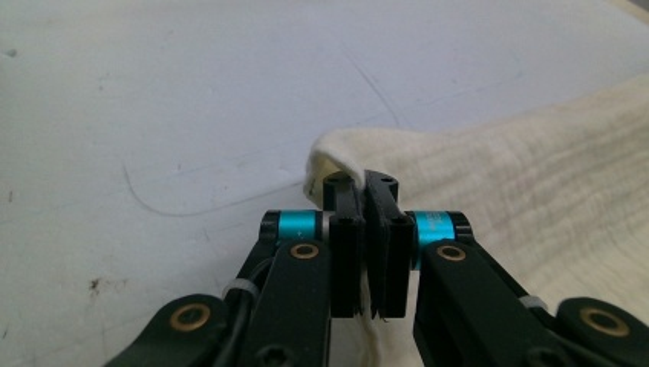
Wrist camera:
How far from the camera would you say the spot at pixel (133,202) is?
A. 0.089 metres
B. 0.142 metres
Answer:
B
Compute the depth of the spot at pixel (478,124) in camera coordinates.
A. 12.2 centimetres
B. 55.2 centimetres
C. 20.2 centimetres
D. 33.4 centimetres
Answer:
C
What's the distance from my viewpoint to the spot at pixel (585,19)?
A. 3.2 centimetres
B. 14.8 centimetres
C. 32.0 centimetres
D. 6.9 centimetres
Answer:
C
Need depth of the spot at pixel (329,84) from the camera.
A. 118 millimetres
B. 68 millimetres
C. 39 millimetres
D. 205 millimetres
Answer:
D
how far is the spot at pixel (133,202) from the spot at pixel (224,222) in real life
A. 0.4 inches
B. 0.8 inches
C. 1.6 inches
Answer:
C
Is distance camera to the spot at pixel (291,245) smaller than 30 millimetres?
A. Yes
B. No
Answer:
B
